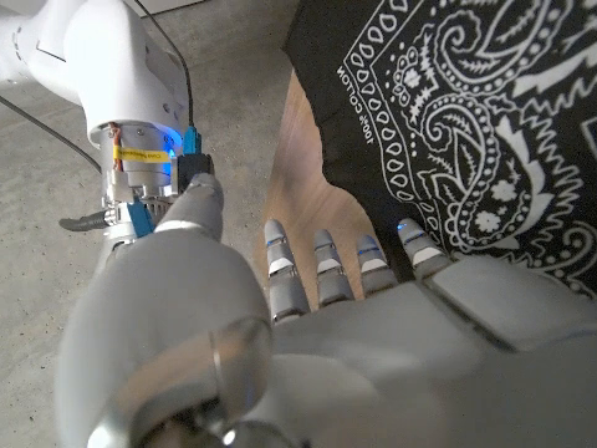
which is nearer, point (86,283) or point (168,101)
Return JSON. -> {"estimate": "point (168,101)"}
Point (9,142) or point (118,106): which one is nearer the camera? Return JSON. -> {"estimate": "point (118,106)"}
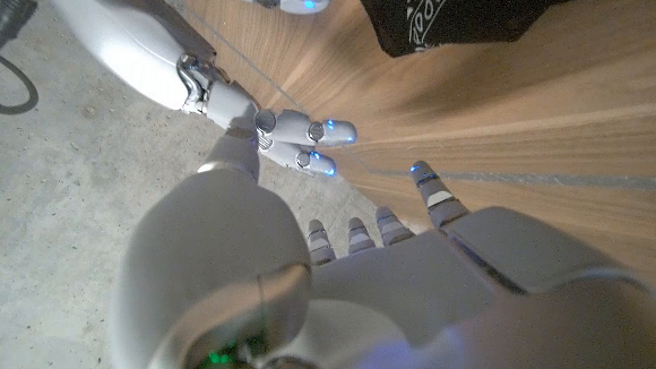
which is nearer, point (547,51) or point (92,67)
Return JSON. -> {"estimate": "point (547,51)"}
Point (538,191) or point (86,173): which one is nearer the camera? Return JSON. -> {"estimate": "point (538,191)"}
